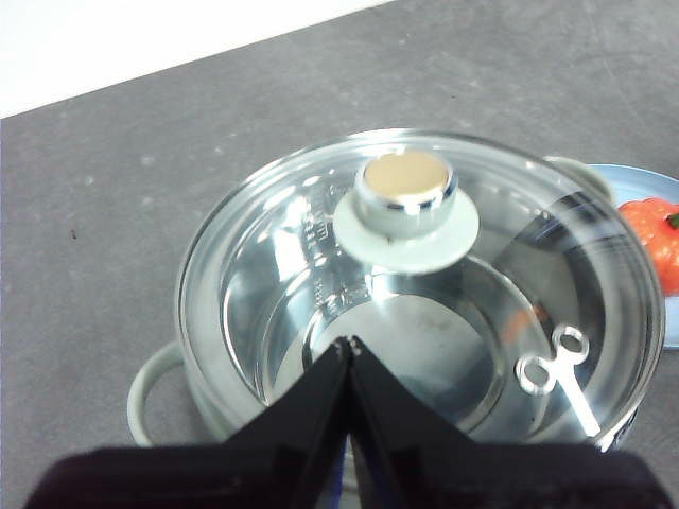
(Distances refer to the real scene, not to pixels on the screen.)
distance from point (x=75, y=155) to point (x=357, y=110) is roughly 34.0 cm
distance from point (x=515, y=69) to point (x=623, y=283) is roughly 47.8 cm
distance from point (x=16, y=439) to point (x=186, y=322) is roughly 21.7 cm
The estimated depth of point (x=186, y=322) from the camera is 24.0 cm.
